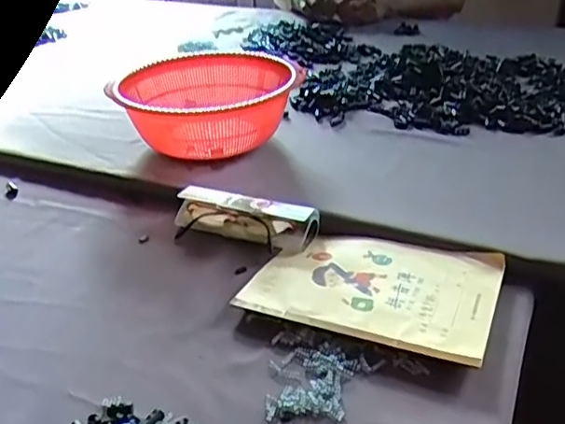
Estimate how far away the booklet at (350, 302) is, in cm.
53.2
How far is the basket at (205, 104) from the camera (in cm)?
78.0
